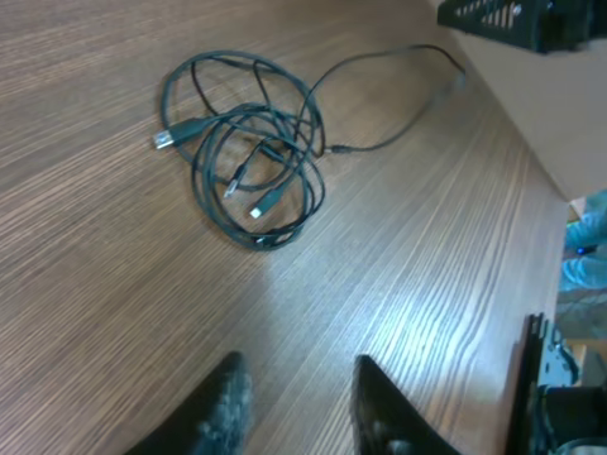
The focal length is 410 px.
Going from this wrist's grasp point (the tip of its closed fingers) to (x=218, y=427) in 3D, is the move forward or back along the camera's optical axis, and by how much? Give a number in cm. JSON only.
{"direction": "back", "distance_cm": 2.8}

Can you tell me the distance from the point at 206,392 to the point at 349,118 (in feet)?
1.517

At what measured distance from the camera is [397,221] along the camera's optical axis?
0.483 metres

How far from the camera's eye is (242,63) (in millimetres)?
421

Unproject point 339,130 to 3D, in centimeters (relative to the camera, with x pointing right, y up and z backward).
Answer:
(4.2, 11.3, -47.8)

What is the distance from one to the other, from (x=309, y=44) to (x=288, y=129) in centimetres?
14.6

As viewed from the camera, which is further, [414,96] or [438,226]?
[414,96]

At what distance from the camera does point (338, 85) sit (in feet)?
1.669

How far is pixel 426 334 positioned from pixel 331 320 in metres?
0.133

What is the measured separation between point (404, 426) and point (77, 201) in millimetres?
279

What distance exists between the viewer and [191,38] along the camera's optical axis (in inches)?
15.37

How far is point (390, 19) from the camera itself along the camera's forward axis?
2.160ft

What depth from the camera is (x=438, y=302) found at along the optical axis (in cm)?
47.6

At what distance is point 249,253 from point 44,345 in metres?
0.159

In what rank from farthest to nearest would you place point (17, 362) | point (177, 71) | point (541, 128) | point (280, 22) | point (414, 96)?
1. point (541, 128)
2. point (414, 96)
3. point (280, 22)
4. point (177, 71)
5. point (17, 362)

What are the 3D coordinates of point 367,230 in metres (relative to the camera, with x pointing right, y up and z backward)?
(0.069, -0.003, -0.446)

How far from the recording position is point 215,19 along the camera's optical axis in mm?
419

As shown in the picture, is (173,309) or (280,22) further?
(280,22)

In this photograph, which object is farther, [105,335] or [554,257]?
[554,257]

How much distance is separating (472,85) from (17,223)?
2.500 feet

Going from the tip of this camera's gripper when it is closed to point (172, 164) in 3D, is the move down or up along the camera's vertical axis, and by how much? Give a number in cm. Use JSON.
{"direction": "up", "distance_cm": 8.5}

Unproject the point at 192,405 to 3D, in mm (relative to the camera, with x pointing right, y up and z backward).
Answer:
(-18, -29, -66)

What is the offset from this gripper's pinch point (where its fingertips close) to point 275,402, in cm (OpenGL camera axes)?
(-2.1, -10.0, -21.8)

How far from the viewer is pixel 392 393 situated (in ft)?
0.236

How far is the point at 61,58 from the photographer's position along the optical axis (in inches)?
12.05

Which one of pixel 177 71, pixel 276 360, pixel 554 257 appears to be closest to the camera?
pixel 276 360

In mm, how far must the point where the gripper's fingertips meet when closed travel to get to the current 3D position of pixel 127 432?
208
